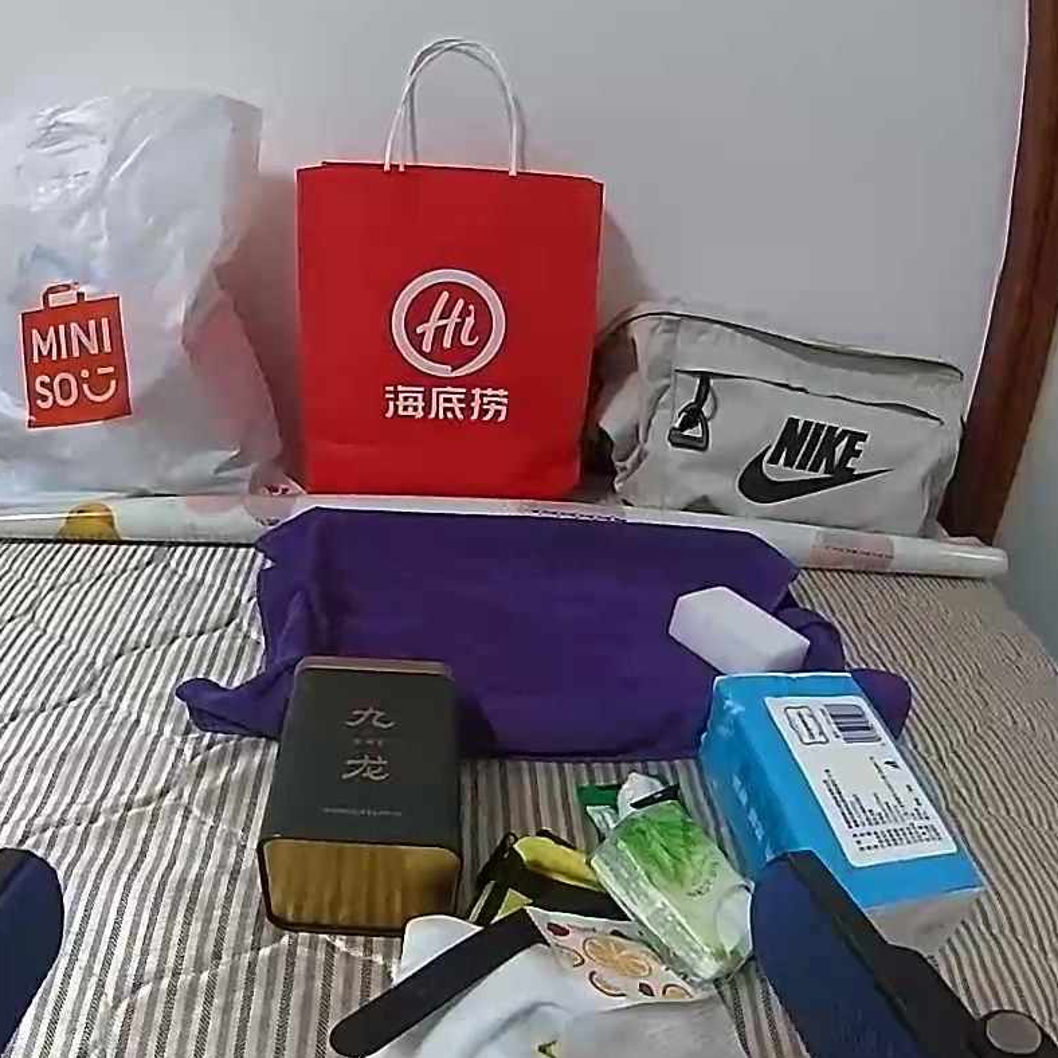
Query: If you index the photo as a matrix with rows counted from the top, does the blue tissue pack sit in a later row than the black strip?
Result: no
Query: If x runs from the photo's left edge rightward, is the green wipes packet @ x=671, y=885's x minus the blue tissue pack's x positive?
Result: no
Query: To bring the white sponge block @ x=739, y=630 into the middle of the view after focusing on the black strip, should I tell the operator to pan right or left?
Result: right
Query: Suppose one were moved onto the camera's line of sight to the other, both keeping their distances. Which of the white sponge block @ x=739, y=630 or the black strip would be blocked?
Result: the white sponge block
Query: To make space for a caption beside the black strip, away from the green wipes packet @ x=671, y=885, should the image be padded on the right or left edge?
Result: left
